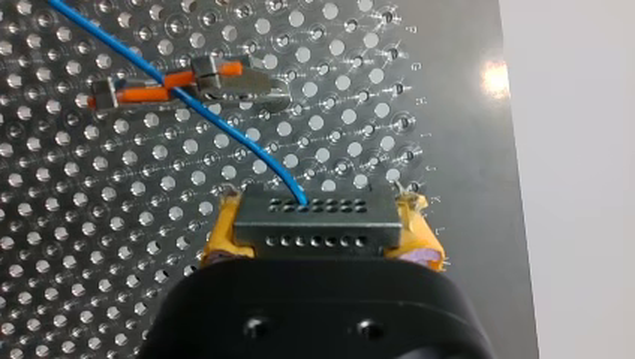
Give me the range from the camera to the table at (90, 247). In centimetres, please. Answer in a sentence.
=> Relative to the camera, the table at (90, 247) sits at a depth of 30.8 centimetres.
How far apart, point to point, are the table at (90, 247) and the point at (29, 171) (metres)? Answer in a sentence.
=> The distance of the table at (90, 247) from the point at (29, 171) is about 0.063 metres.
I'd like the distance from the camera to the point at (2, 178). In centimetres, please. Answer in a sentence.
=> Measured from the camera, the point at (2, 178) is 30.0 centimetres away.
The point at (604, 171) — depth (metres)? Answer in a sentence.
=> The point at (604, 171) has a depth from the camera of 0.309 metres.
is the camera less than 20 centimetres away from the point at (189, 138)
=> No.
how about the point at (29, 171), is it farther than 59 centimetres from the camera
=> No.
